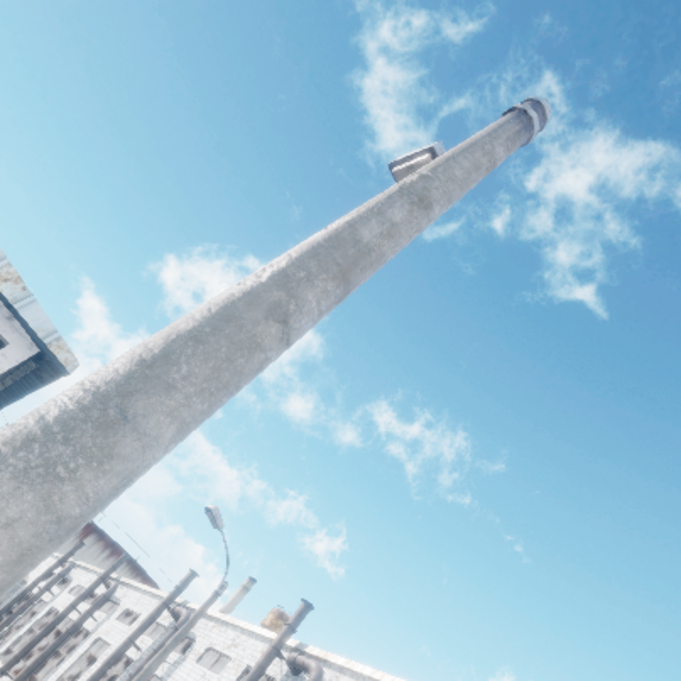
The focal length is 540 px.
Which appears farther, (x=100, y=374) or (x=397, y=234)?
(x=397, y=234)

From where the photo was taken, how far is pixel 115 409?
5.77ft

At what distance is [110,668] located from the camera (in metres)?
34.8

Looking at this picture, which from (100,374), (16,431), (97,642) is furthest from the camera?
(97,642)

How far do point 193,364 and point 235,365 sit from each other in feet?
0.54

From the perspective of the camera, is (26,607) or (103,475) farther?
(26,607)

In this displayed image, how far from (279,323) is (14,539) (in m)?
1.13

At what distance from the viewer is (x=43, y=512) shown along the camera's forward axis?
157 cm

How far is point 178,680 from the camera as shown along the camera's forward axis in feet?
96.4

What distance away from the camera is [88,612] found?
41.3m

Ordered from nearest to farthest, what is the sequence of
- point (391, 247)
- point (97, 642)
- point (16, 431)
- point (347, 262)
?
point (16, 431) < point (347, 262) < point (391, 247) < point (97, 642)

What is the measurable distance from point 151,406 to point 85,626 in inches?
1959

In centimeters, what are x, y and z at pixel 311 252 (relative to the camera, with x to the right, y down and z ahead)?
(-11, -38, 246)

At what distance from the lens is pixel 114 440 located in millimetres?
1726

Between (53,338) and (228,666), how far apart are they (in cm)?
2385

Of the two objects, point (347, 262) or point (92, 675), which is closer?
point (347, 262)

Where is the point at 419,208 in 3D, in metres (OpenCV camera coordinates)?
(0.44, -0.70, 2.95)

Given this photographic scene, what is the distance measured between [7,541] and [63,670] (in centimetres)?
4660

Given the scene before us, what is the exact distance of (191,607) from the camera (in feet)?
115

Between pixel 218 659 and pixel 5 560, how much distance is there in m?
46.3

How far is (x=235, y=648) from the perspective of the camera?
1143 inches

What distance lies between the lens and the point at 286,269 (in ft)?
7.70

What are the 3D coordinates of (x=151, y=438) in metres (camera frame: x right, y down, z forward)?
(-0.61, 0.33, 1.81)
